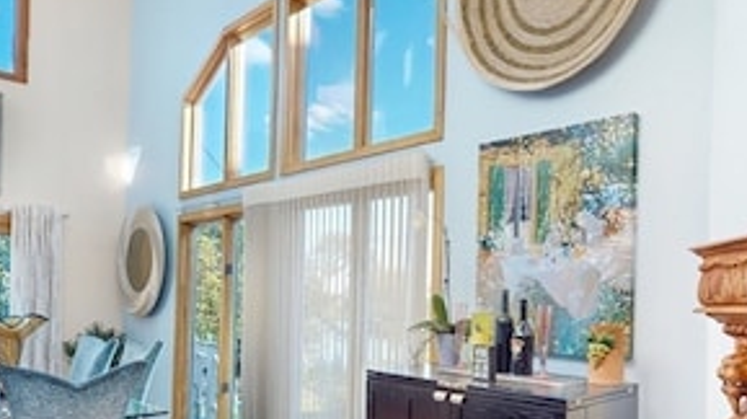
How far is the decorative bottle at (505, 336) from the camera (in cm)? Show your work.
Edge pixels: (506, 289), (502, 373)
Physical span ≈ 32.5 cm
Apparent span = sqrt((506 - 502)^2 + (373 - 289)^2) = 84 px
Focal length ≈ 660 px
Distance = focal length * physical span / apparent span = 660 * 32.5 / 84 = 255.4 cm
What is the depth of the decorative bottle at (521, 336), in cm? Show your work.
Edge pixels: (525, 298), (521, 375)
Physical span ≈ 29.9 cm
Apparent span = sqrt((525 - 521)^2 + (375 - 298)^2) = 77 px
Distance = focal length * physical span / apparent span = 660 * 29.9 / 77 = 256.3 cm
